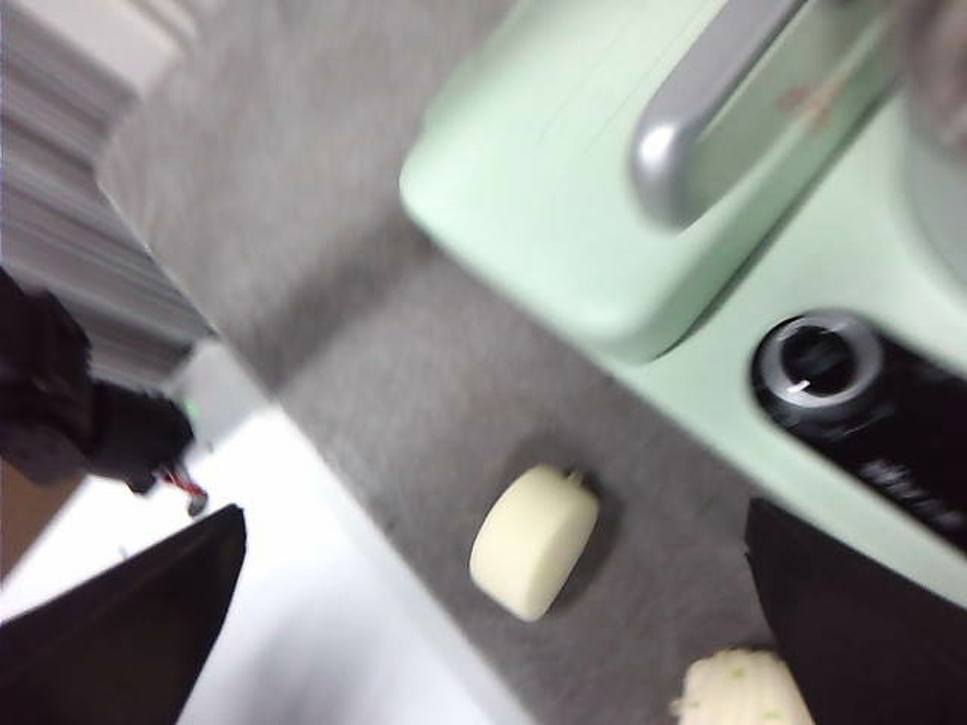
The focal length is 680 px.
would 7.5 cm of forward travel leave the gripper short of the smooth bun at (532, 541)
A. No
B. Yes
B. Yes
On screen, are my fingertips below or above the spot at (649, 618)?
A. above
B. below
A. above
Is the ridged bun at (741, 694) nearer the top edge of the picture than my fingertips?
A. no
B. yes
A. no
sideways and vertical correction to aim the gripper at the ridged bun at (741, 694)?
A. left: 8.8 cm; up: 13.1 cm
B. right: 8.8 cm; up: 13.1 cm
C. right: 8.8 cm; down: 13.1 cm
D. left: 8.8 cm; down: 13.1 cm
C. right: 8.8 cm; down: 13.1 cm
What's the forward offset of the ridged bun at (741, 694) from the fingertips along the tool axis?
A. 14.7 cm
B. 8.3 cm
B. 8.3 cm
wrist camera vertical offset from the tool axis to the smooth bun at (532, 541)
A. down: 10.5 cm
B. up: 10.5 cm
A. down: 10.5 cm
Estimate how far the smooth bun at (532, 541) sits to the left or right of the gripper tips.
right: 1.5 cm
